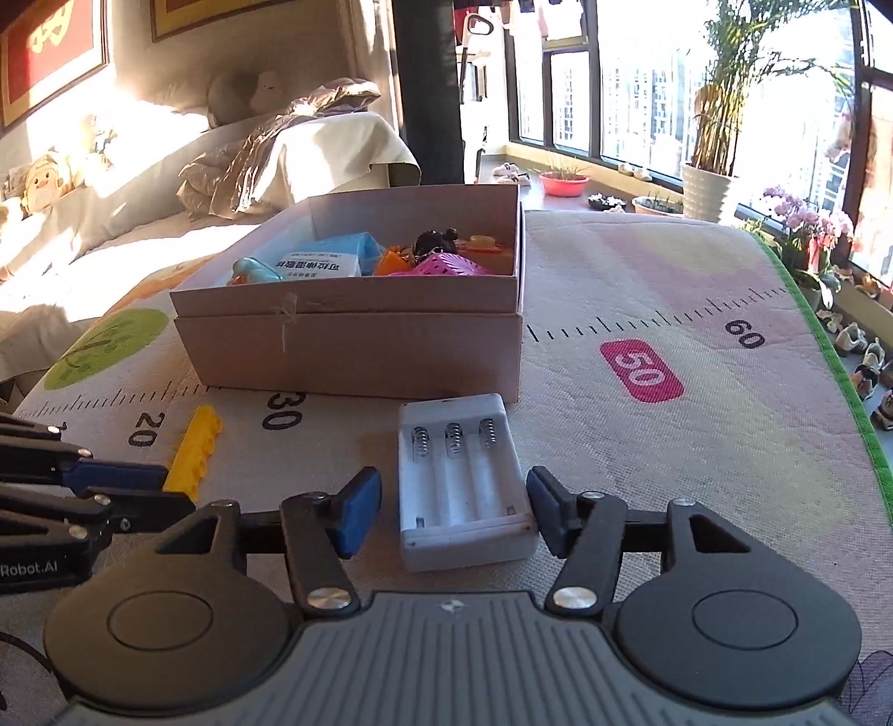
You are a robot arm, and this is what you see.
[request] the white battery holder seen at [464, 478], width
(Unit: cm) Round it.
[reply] Around 4 centimeters across.
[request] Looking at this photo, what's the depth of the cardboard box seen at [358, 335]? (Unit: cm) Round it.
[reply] Around 19 centimeters.
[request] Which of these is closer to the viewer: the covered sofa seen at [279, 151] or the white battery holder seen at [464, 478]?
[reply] The closer one is the white battery holder.
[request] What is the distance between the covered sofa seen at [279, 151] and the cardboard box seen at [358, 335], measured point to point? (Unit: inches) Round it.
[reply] ~33 inches
